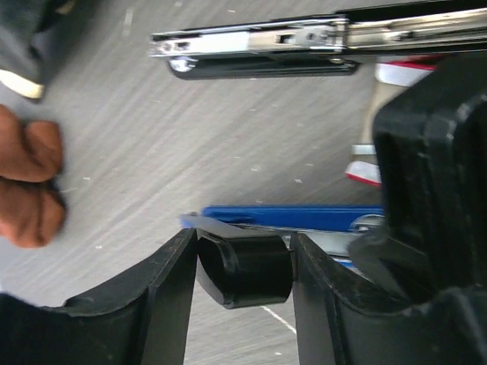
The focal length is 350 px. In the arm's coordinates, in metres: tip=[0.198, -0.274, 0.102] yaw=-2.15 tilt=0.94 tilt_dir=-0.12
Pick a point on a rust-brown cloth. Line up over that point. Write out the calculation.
Rust-brown cloth: at (11, 158)
Spot straight below the gripper: (241, 238)
Offset right in the image ~ -0.287 m
Offset up in the image ~ 0.039 m
Image right, in the arm's axes = (cos(yaw), sin(yaw)) = (cos(-2.15), sin(-2.15)) = (-0.547, -0.837)
Image up, in the arm's axes = (-sin(yaw), cos(yaw)) = (0.837, -0.547)
Move = offset right * image right + offset up * image up = -0.287 * (-0.547, -0.837) + 0.039 * (0.837, -0.547) = (0.190, 0.219) m
Target = tip + move = (0.198, -0.274) + (0.190, 0.219) = (0.388, -0.055) m
Length of the move = sqrt(0.190**2 + 0.219**2) = 0.290 m
Lined up already (within 0.02 m)? 0.290 >= 0.02, so no
